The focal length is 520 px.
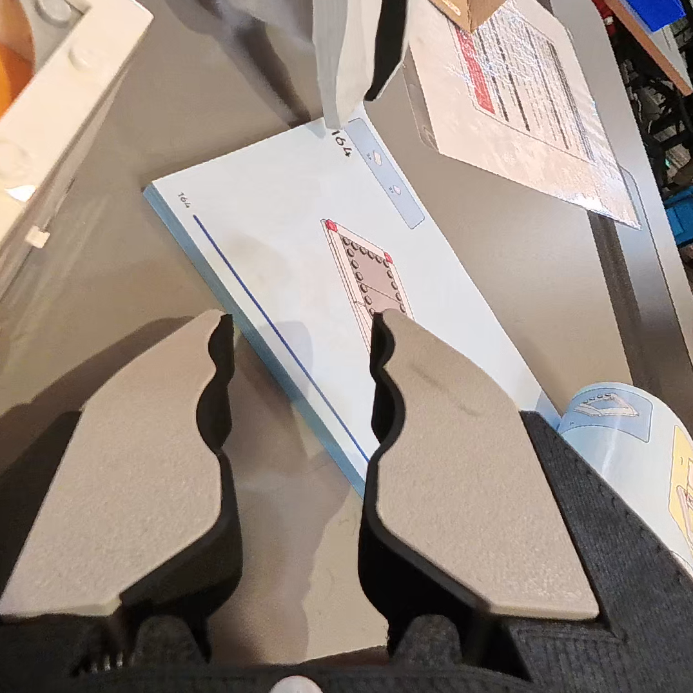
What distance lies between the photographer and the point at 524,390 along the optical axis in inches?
10.18

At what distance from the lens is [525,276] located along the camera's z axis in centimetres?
30.6

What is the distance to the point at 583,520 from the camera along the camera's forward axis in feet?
0.250

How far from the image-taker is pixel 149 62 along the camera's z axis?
6.80 inches

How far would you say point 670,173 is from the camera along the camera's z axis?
413.9 cm

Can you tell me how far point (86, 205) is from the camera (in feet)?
0.465

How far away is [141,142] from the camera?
0.528 feet

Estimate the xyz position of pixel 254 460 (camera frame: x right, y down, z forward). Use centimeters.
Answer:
(-2.8, 3.4, 15.3)

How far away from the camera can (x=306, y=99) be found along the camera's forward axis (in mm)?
223

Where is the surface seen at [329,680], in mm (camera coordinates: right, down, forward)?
(-2, 33, 52)

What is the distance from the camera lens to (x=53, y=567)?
2.50 inches
